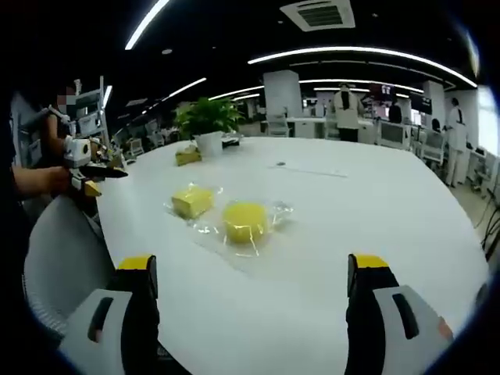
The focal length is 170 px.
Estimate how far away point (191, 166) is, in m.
0.727
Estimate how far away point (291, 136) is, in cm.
326.7
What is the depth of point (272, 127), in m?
3.405
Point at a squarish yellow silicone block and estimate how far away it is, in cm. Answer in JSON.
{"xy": [191, 202], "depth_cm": 33.3}
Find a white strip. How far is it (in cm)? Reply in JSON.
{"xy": [271, 58], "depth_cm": 328.8}
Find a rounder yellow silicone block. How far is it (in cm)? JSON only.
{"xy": [245, 219], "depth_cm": 26.1}
